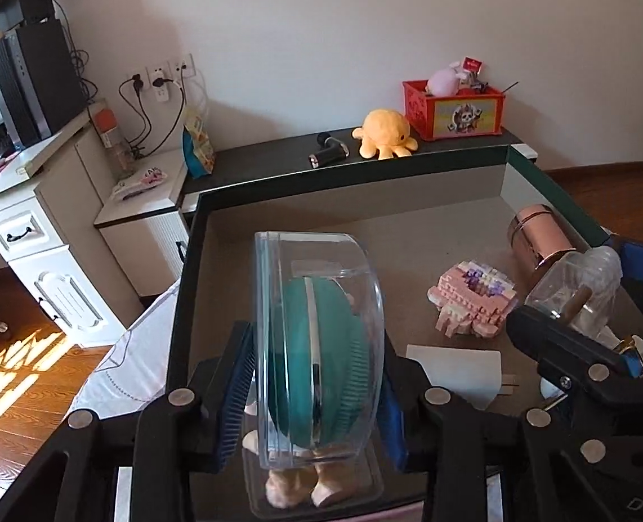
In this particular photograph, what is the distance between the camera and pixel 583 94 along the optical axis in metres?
1.220

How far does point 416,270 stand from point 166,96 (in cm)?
114.2

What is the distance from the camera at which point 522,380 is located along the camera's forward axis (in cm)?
17.3

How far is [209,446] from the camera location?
0.065 m

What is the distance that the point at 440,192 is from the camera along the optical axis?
295mm

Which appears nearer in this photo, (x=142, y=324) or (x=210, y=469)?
(x=210, y=469)

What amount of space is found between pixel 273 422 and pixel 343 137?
1.162 meters

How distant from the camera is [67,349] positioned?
1.081 m

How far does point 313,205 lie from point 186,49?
1040 millimetres

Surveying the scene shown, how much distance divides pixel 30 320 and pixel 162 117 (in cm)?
115.3

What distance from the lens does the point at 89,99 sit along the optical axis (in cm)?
96.2

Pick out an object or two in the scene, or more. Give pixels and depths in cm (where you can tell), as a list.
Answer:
- small pink figurine (284, 489): 10.9 cm
- glass table (460, 232)
- rose-gold cylinder (539, 232): 21.2 cm
- black flashlight (328, 151): 101.1 cm
- red box (455, 108): 102.3 cm

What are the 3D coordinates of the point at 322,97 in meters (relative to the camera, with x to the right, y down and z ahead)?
(0.007, -0.587, 1.148)

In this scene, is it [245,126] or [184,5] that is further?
[245,126]

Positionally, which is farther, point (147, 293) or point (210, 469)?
point (147, 293)

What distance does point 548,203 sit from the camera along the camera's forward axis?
0.236 meters

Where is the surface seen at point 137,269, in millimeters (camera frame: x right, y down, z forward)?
(-622, 34, 1061)

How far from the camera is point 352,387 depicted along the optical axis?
0.087 meters
